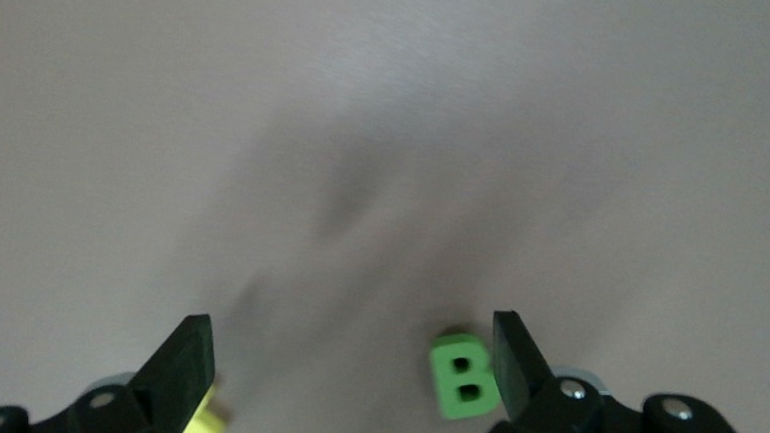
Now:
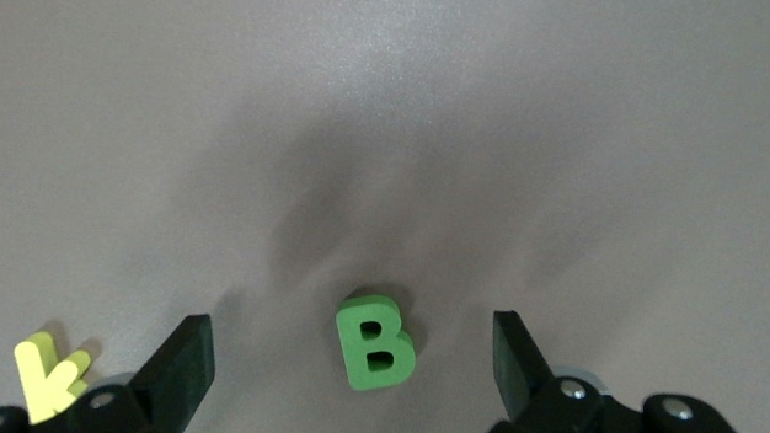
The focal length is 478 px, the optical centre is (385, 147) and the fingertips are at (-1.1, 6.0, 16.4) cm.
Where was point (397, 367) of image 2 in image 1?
[484, 398]
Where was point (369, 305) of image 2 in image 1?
[459, 344]
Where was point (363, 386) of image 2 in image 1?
[454, 416]
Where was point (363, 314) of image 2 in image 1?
[455, 352]
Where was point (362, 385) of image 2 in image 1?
[453, 414]
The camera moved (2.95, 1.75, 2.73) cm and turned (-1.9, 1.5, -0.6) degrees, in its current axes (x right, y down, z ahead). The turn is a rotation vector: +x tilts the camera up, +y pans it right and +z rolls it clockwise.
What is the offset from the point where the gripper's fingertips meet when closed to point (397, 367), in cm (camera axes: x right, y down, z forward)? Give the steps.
Same point in image 1: (484, 398)
Lens distortion: small
Without the rotation = (484, 398) rotated by (1.9, -1.5, 0.6) degrees = (467, 378)
Disparity in x = 467 − 397 = 70 px
Pixels from centre = 467 − 385 = 82 px
Depth = (focal length × move right − pixels from centre × move ahead) ÷ disparity = (478 × 2.95 − 82 × 2.73) ÷ 70 = (1410.1 − 223.86) ÷ 70 = 1186.24 ÷ 70 = 16.9 cm
Right of the camera = (x − centre x) × depth ÷ focal length = (397 − 385) × 16.9 ÷ 478 = 0.4 cm
Down from the camera = (y − centre y) × depth ÷ focal length = (367 − 147) × 16.9 ÷ 478 = 7.8 cm
Offset = (right, down, depth) − fingertips = (0.4, 7.8, 16.9) − (-1.1, 6.0, 16.4) = (1.5, 1.8, 0.5) cm
Between the fingers? no
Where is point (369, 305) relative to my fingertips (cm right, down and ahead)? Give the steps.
Same point in image 1: (459, 344)
Lens distortion: small
Without the rotation = (459, 344) rotated by (1.9, -1.5, 0.6) degrees = (443, 326)
Disparity in x = 443 − 369 = 74 px
Pixels from centre = 443 − 385 = 58 px
Depth = (focal length × move right − pixels from centre × move ahead) ÷ disparity = (478 × 2.95 − 58 × 2.73) ÷ 74 = (1410.1 − 158.34) ÷ 74 = 1251.76 ÷ 74 = 16.9 cm
Right of the camera = (x − centre x) × depth ÷ focal length = (369 − 385) × 16.9 ÷ 478 = -0.6 cm
Down from the camera = (y − centre y) × depth ÷ focal length = (305 − 147) × 16.9 ÷ 478 = 5.6 cm
Offset = (right, down, depth) − fingertips = (-0.6, 5.6, 16.9) − (-1.1, 6.0, 16.4) = (0.5, -0.4, 0.5) cm
Between the fingers? maybe
